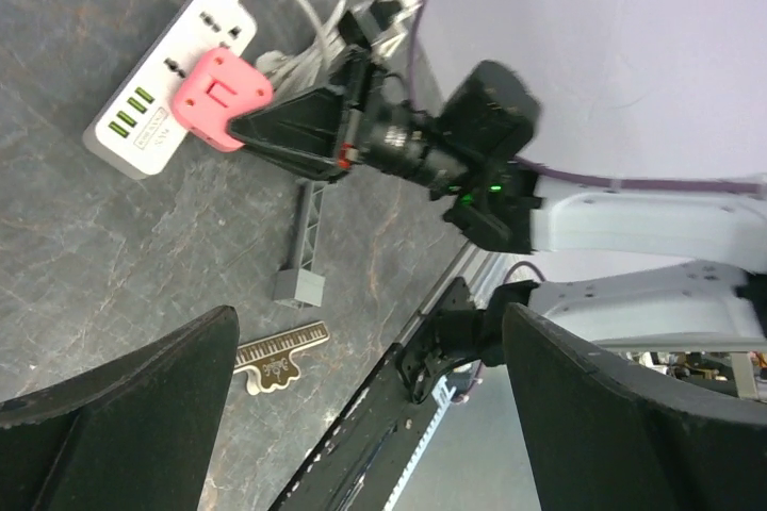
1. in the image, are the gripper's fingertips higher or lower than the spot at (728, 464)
The gripper's fingertips are higher in the image.
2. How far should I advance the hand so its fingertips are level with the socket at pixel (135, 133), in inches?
About 7.4in along the axis.
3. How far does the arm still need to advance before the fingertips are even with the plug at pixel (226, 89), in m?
0.238m from the fingertips.
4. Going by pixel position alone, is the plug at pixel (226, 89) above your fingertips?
Yes.
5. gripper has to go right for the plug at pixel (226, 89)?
no
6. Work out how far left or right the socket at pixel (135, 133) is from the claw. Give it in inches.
Approximately 6.3in left.
